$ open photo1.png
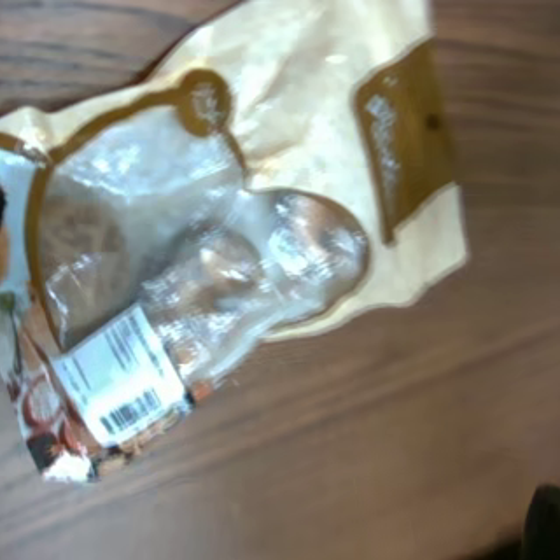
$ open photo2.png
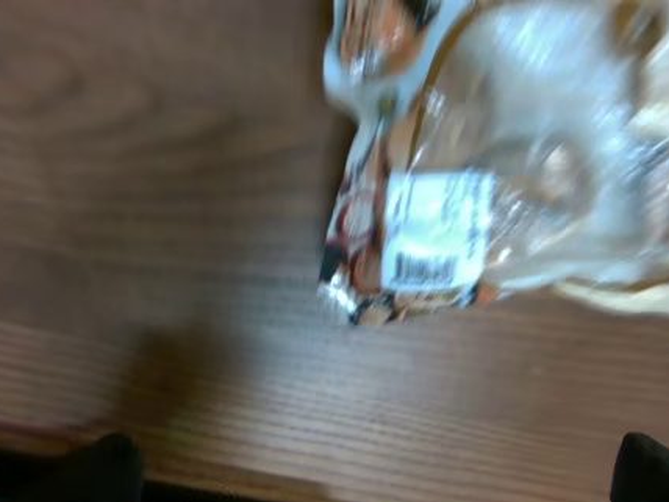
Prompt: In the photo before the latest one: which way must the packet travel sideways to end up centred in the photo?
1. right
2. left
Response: 1.

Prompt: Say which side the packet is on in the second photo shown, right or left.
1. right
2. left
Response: 1.

